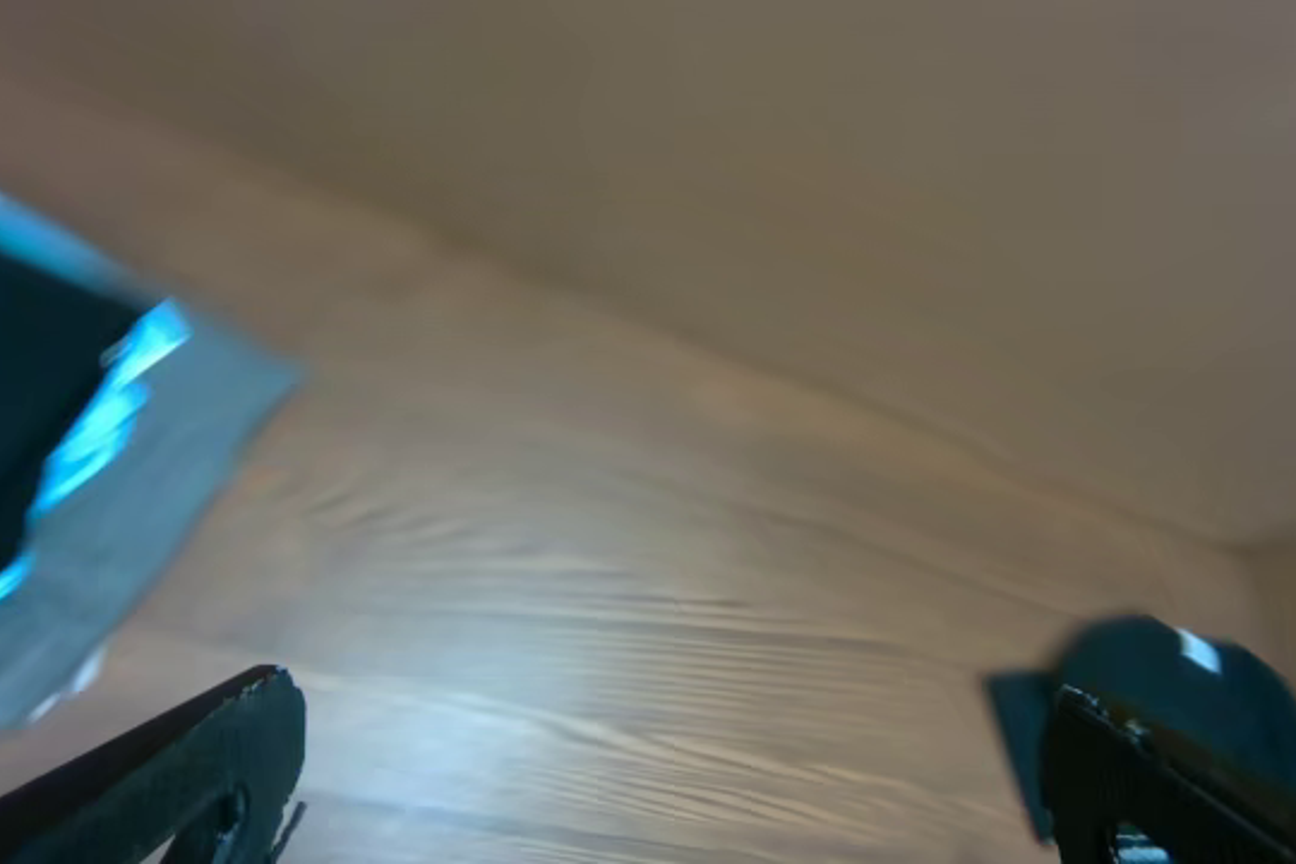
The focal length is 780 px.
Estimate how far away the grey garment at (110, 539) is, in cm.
41.9
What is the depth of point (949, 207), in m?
0.585
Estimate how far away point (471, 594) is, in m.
0.572
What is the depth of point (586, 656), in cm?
59.2
